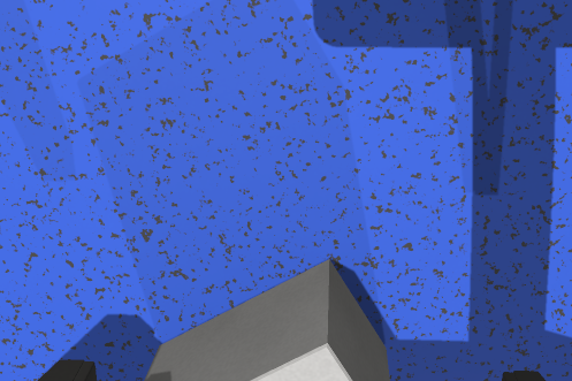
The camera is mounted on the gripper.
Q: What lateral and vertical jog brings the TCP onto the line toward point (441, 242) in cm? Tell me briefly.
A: Lining up the fingers on point (441, 242) means moving them 3.0cm right and 2.0cm up.
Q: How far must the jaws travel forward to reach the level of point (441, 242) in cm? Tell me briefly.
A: The axial distance from the jaws to point (441, 242) is 1.9cm.
